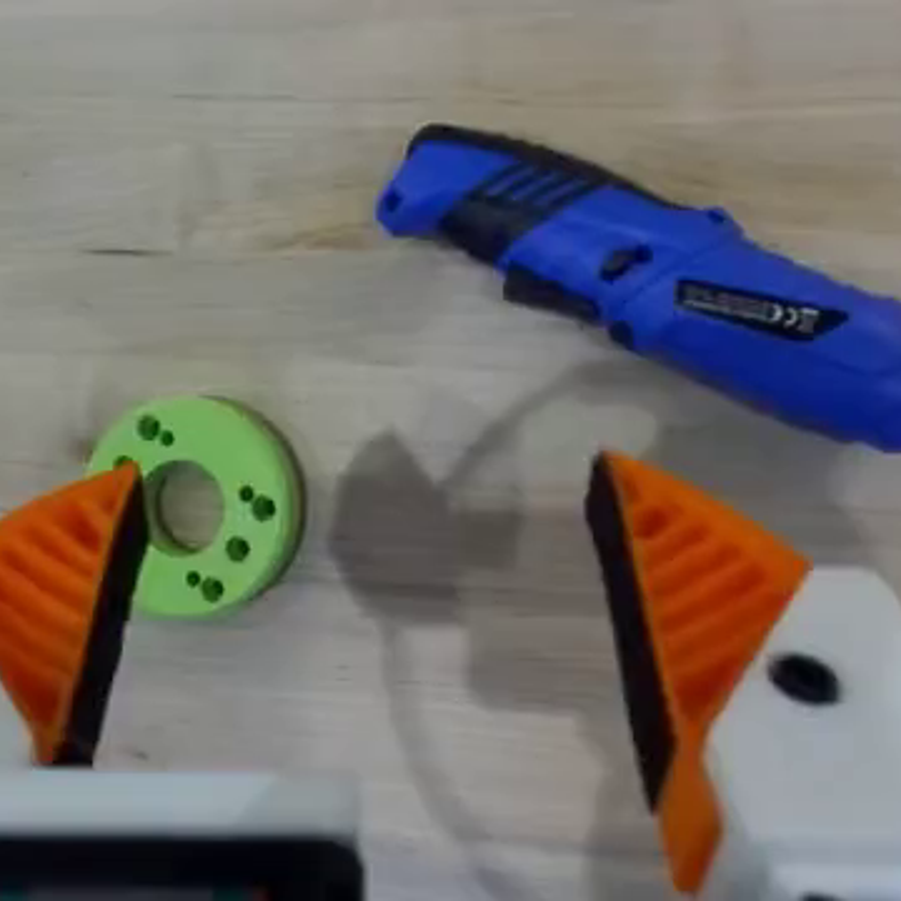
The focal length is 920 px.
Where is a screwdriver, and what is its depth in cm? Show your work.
Pixel: (671, 286)
Edges: (667, 365), (732, 221)
Apparent size = √((732 − 667)² + (365 − 221)²) = 158 px
Actual size ≈ 5.0 cm
Depth = focal length × actual size ÷ apparent size = 920 × 5.0 ÷ 158 = 29.1 cm
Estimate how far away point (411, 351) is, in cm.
36.1
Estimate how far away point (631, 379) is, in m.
0.34
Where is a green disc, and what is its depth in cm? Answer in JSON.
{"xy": [198, 509], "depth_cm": 37.9}
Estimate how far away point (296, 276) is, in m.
0.37
